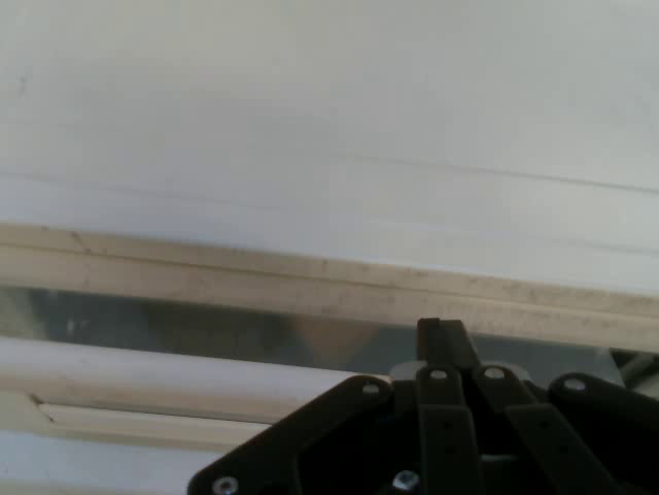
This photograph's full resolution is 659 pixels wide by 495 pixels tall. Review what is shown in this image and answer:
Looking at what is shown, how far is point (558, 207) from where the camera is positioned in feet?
0.879

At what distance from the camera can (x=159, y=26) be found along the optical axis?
0.959 feet

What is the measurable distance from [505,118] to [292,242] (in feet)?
0.396

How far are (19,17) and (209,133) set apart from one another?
109mm

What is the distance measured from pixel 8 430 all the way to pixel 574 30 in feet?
1.607

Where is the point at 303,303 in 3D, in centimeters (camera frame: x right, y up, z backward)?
(-1.2, -2.5, -26.7)

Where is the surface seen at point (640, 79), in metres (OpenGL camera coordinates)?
(0.155, 0.083, -0.313)

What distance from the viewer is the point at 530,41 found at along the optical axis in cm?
31.3

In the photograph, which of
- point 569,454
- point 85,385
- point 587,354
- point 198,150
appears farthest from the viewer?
point 587,354

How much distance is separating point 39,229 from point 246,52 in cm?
12.3

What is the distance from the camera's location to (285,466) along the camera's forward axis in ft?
0.349

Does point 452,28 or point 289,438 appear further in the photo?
point 452,28

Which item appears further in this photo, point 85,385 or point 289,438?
point 85,385

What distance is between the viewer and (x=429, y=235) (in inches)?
9.98

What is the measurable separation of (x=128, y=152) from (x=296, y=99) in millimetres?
77

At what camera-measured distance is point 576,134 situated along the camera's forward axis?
29.0 centimetres

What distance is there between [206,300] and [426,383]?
6.15 inches

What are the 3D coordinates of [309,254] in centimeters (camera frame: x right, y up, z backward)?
(-0.8, -0.3, -24.3)

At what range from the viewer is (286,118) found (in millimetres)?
276

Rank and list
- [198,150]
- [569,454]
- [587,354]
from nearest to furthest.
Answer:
1. [569,454]
2. [198,150]
3. [587,354]

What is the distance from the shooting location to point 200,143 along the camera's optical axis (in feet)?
0.866

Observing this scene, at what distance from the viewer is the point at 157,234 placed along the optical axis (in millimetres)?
240
